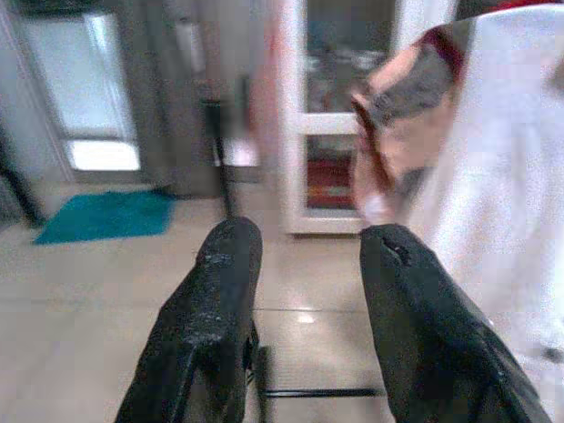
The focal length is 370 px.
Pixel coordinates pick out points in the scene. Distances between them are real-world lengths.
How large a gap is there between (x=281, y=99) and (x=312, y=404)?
2.533ft

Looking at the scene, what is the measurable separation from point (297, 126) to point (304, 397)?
2.315ft

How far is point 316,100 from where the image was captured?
1043mm

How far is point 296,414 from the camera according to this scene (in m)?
0.846

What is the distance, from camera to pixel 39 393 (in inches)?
35.49

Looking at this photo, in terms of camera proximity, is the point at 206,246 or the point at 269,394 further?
the point at 269,394

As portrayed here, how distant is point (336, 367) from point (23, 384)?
2.564ft

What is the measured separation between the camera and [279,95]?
3.320ft

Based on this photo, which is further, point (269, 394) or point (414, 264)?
point (269, 394)

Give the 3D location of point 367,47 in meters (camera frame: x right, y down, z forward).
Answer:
(0.223, -0.429, 0.967)

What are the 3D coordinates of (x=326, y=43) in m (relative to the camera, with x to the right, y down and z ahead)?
(0.115, -0.439, 0.962)

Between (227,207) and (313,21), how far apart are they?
0.619m

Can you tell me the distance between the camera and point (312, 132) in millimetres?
1062

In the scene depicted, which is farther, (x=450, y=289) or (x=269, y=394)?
(x=269, y=394)

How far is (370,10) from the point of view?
0.914m

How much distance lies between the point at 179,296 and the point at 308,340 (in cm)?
98.8

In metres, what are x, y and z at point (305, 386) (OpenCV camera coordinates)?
(0.056, 0.421, 0.895)

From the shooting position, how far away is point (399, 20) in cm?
91.7

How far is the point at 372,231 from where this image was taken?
0.296ft

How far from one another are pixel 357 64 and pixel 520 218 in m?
0.814

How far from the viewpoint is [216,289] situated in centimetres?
6.5
